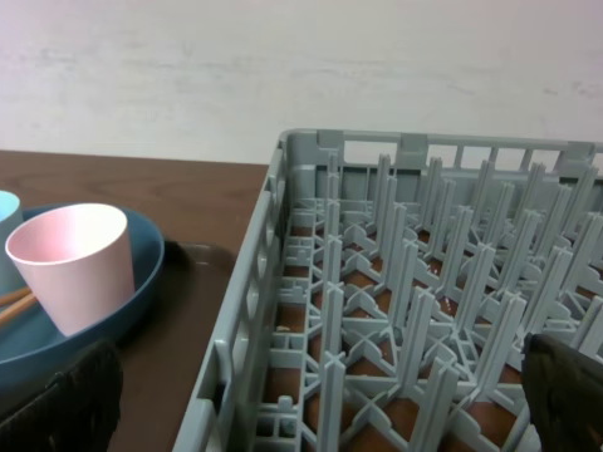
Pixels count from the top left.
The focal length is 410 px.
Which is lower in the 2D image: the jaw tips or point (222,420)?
point (222,420)
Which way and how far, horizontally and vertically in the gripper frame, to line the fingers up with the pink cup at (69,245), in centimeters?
18.7 left, 7.2 down
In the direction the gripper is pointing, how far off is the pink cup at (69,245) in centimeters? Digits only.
20.2
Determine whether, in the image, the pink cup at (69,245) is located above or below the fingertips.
above
